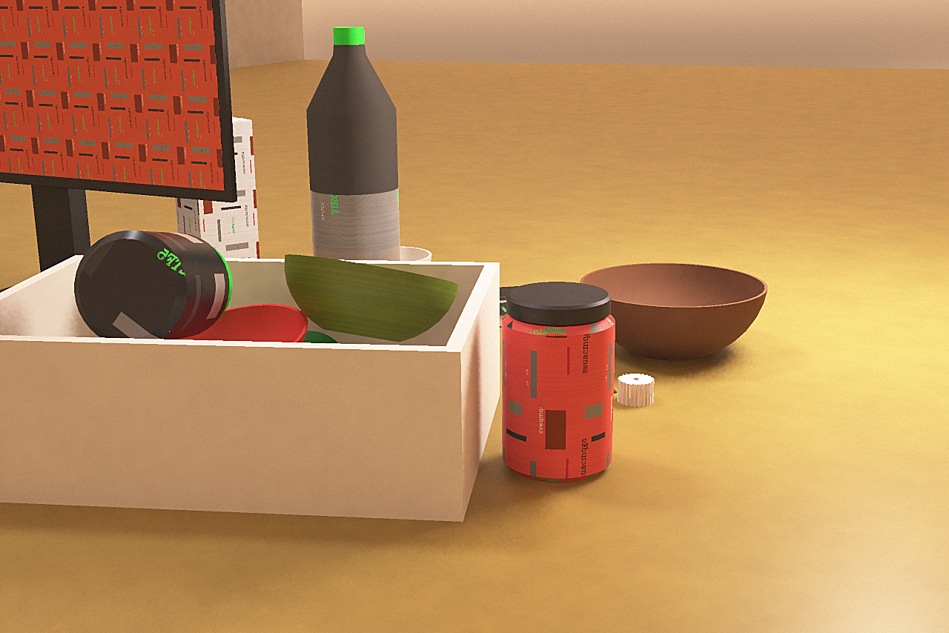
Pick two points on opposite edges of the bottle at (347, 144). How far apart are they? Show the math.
Real span ≈ 8.6 cm
Endpoints: (308, 145), (397, 143)
Span in the image = √((397 - 308)² + (145 - 143)²) = 89 px
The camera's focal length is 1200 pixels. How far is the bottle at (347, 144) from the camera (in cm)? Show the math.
Distance from the camera = focal length × real span / span in the image = 1200 × 8.6 / 89 = 116.0 cm
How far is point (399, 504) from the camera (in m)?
0.811
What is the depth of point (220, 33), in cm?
115.0
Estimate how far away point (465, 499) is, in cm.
81.9
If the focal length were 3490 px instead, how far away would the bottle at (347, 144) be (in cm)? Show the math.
Distance from the camera = focal length × real span / span in the image = 3490 × 8.6 / 89 = 337.2 cm
